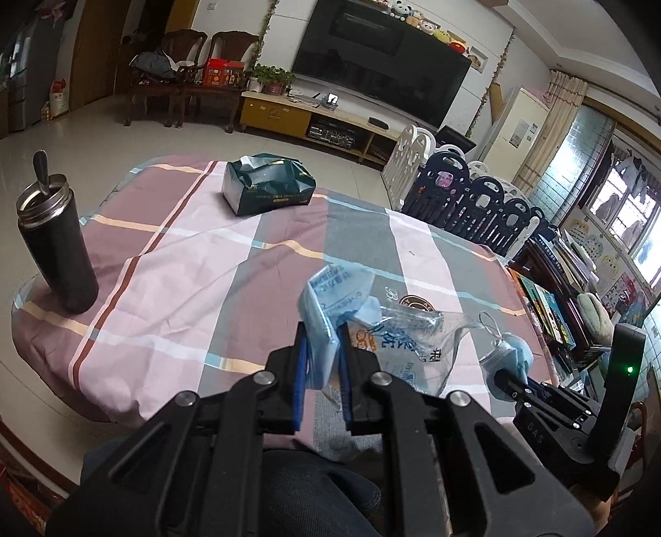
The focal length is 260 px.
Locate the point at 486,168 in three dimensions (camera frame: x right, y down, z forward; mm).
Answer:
(1624, -1024, 2149)

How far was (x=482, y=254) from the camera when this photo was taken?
2.189ft

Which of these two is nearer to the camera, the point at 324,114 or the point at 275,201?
the point at 275,201

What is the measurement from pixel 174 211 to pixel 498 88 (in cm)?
331.1

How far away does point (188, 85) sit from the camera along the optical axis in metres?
1.55

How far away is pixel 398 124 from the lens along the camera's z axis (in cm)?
234.9

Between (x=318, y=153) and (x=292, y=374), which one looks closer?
(x=292, y=374)

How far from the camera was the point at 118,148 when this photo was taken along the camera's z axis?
130.5 centimetres

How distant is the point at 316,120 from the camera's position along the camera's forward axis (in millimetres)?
2000

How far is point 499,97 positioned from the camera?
1.95m

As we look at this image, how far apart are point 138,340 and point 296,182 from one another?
0.36 metres

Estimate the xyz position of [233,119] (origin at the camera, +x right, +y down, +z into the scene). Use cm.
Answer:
(-85.3, -133.8, 189.5)

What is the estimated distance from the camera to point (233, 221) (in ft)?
1.30

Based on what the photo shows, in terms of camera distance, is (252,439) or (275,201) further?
(275,201)

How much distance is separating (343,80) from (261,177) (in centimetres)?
234.3

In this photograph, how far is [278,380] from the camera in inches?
3.10

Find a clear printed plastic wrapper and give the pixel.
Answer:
[397,336]

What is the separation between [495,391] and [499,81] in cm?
329.8
